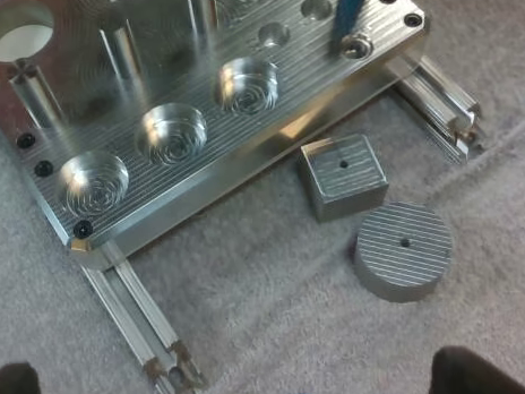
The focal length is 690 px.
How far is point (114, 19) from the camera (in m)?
0.370
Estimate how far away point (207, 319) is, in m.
0.395
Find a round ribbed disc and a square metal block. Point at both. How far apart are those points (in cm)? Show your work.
Round ribbed disc: at (402, 258), depth ≈ 37.0 cm
Square metal block: at (344, 179), depth ≈ 39.3 cm
Difference in the image plane ≈ 5.0 cm
Depth difference = 39.3 - 37.0 = 2.3 cm
Straight-line distance = √(difference in the image plane² + depth difference²) = √(5.0² + 2.3²) = 5.5 cm
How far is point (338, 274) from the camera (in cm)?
39.8
